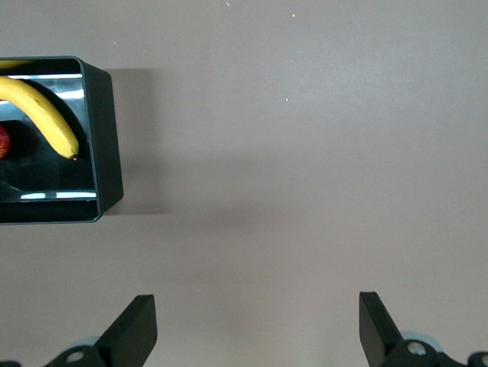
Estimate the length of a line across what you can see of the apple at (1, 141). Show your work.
Physical span ≈ 5.5 cm
Edge pixels: (1, 124), (1, 158)
Span in pixels = 158 − 124 = 34 px
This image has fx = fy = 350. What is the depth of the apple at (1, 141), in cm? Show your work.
Depth = focal length × physical span ÷ span in pixels = 350 × 5.5 ÷ 34 = 56.6 cm
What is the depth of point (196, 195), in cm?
60.9
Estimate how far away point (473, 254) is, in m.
0.621
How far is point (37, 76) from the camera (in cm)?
56.7
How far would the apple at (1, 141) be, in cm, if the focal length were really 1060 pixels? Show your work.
Depth = focal length × physical span ÷ span in pixels = 1060 × 5.5 ÷ 34 = 171.5 cm
